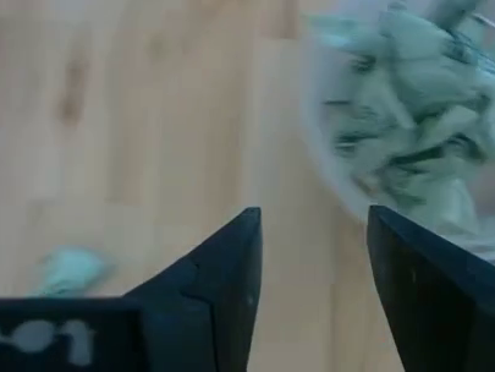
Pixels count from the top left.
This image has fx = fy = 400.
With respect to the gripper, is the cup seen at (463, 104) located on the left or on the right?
Looks like right.

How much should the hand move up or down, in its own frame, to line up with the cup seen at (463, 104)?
I'd say 2.9 centimetres up.

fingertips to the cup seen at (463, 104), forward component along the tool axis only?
Around 2.2 centimetres forward.

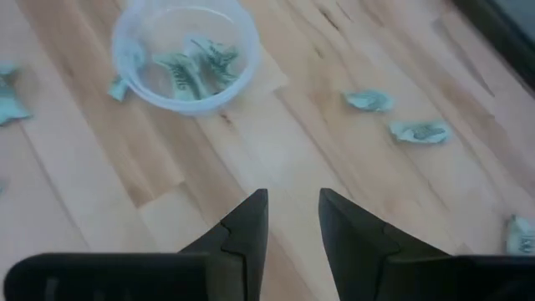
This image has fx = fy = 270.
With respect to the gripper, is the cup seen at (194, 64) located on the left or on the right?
Looks like left.

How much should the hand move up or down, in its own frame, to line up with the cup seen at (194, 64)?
I'd say 4.4 centimetres up.

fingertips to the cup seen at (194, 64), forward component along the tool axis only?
Around 15.1 centimetres forward.

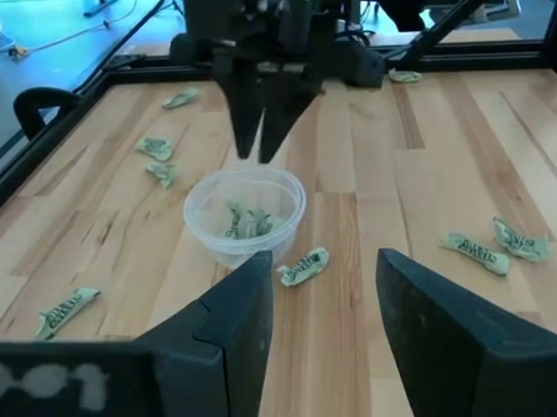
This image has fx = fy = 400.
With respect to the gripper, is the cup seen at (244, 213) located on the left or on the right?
Looks like left.

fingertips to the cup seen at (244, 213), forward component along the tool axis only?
Around 26.9 centimetres forward.

